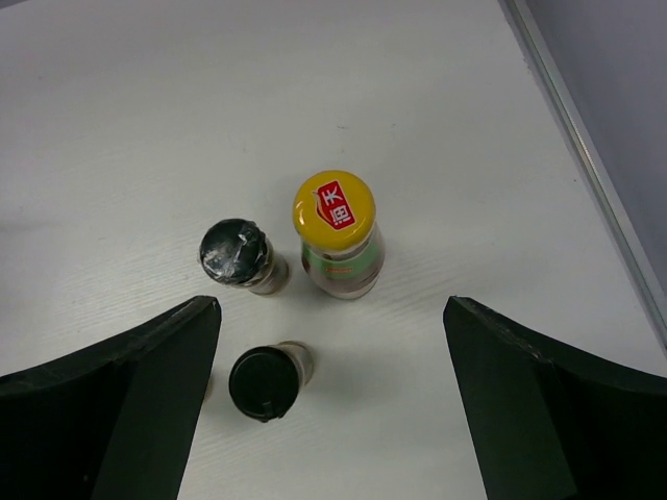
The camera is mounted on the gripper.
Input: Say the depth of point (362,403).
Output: approximately 13 in
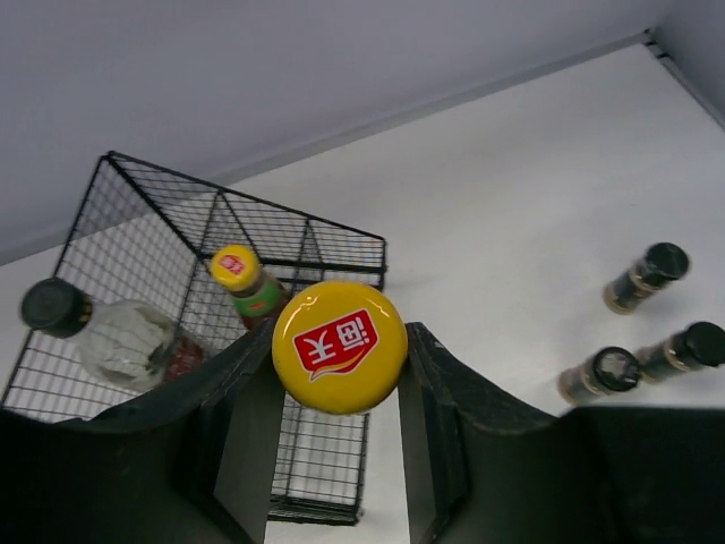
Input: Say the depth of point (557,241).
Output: approximately 22 in
